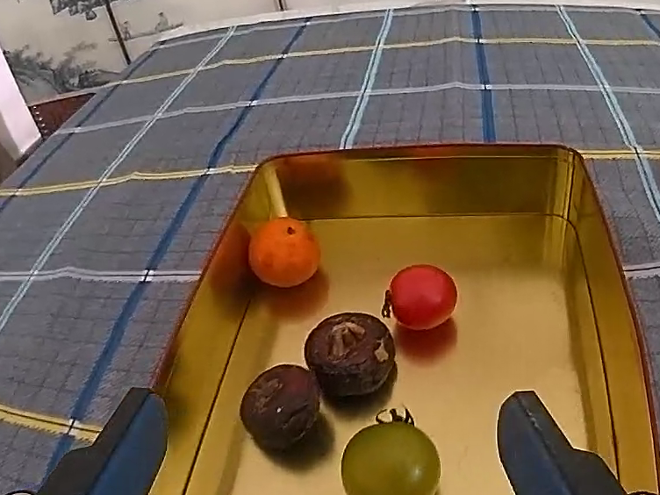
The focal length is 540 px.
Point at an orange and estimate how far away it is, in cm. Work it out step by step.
Pixel: (285, 254)
Endpoints: (248, 251), (319, 251)
Span in pixels = 319 - 248 = 71 px
Physical span ~ 3.6 cm
Distance = focal length * physical span / span in pixels = 540 * 3.6 / 71 = 27.4 cm
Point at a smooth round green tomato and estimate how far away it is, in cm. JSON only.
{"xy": [388, 460], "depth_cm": 17.1}
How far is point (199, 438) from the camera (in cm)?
21.9
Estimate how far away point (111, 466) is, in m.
0.08
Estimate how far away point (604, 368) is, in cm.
20.7
